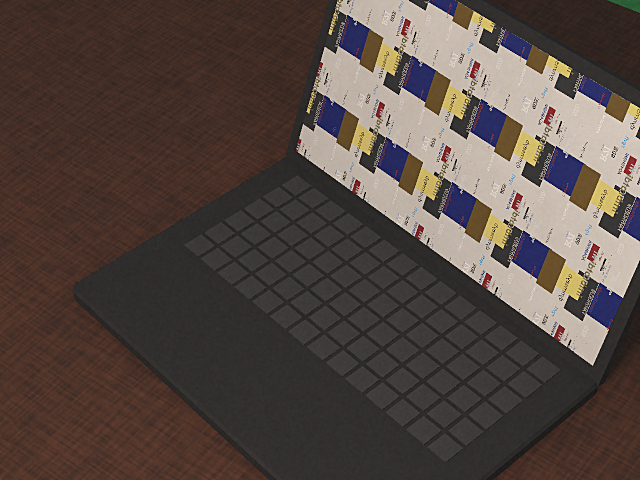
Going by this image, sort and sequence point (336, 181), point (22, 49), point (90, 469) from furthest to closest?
1. point (22, 49)
2. point (336, 181)
3. point (90, 469)

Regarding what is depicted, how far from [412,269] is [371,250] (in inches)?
1.35

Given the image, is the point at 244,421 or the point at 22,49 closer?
the point at 244,421

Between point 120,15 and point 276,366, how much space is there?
443 millimetres

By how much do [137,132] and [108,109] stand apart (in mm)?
40

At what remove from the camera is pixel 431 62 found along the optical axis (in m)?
0.952

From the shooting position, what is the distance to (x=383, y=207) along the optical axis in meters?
1.012

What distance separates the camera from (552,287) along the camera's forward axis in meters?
0.920

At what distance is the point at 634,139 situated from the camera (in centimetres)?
85.2

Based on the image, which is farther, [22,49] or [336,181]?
[22,49]

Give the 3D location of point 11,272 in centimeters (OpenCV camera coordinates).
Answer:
(-22.5, 2.4, 100.1)

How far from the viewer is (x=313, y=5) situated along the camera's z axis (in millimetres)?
1236

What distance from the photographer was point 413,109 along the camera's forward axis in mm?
972

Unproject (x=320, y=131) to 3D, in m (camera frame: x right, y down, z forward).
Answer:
(0.000, -0.082, 1.041)

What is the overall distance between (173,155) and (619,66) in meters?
0.389

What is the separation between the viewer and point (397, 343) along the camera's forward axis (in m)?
0.934

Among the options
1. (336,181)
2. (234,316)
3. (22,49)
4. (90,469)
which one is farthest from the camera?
(22,49)

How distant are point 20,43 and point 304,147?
0.993 ft

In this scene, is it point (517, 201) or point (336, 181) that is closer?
point (517, 201)

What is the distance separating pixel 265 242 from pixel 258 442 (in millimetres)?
180

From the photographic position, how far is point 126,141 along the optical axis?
3.622 ft

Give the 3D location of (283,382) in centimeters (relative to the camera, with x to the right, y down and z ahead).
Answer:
(-2.4, 9.4, 91.2)

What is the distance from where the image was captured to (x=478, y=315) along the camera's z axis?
952 mm
